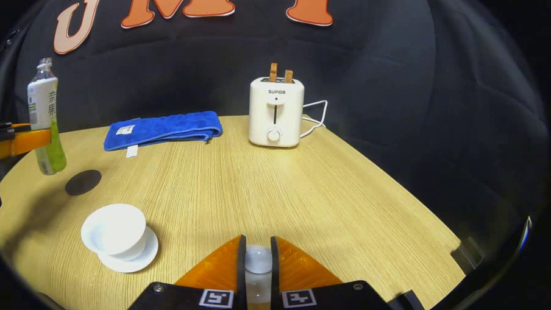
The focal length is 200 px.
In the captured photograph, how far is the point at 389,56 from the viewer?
57.2 cm

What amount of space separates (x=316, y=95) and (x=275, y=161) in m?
0.43

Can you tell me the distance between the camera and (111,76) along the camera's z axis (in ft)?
1.45

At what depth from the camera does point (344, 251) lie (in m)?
0.22

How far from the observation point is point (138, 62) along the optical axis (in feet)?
1.50

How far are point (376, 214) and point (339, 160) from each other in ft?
0.67

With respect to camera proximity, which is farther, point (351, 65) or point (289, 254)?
point (351, 65)

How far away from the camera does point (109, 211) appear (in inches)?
6.48

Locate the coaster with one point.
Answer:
[83, 182]

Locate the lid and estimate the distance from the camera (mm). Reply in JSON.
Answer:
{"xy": [257, 262], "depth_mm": 116}

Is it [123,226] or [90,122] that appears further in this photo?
[90,122]

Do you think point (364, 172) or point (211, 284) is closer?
point (211, 284)

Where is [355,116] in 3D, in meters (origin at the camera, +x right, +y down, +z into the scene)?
(0.333, -0.179, 0.741)

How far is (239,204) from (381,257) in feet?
0.77

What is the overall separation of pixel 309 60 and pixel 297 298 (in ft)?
2.39

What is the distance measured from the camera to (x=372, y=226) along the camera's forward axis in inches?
10.23

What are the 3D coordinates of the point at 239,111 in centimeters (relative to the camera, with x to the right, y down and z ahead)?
(-12.8, -18.3, 69.0)

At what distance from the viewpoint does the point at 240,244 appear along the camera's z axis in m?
0.13

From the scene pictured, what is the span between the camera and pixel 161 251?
18.4cm
